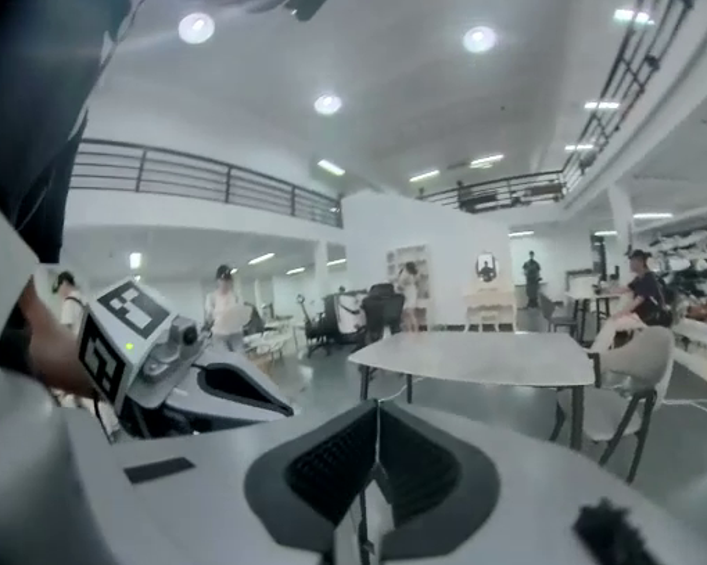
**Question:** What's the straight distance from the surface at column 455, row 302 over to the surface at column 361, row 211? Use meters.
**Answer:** roughly 3.221m

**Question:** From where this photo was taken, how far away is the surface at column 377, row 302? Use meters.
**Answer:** 2.443m or so.

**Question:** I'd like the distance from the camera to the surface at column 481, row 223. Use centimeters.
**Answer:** 368.3cm.

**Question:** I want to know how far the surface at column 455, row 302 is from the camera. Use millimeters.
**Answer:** About 4036mm from the camera.

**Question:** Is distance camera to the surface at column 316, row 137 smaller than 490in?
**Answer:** yes

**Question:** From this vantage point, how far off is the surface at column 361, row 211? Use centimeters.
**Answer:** About 523.9cm.

